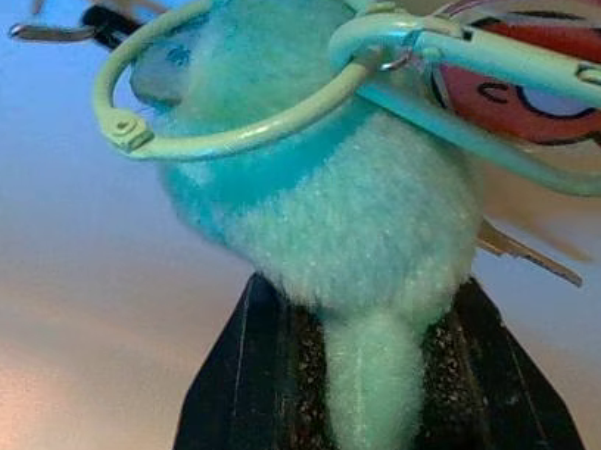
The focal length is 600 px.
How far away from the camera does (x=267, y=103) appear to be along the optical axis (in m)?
0.07

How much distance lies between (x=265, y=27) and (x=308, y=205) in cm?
2.8

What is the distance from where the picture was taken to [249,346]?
7.3 centimetres

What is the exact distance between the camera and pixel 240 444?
0.07 m

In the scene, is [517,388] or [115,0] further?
[115,0]

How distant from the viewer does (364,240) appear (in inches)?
2.86

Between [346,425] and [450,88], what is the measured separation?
0.05 m

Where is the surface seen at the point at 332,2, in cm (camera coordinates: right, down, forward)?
(0.5, -3.2, 8.5)

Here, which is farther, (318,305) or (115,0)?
(115,0)

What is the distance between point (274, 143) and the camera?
73mm

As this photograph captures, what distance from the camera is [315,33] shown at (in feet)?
0.26

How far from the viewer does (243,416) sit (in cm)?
6.7

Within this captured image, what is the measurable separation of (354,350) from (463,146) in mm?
30

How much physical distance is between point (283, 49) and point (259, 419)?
0.05 m

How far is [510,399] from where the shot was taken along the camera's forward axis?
0.07m

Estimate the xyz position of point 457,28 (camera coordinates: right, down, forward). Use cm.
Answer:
(1.9, -2.3, 7.0)

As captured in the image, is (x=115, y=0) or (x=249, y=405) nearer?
(x=249, y=405)

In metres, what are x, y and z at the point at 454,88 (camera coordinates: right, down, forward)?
(0.022, -0.020, 0.086)

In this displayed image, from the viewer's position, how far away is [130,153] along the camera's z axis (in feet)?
0.26
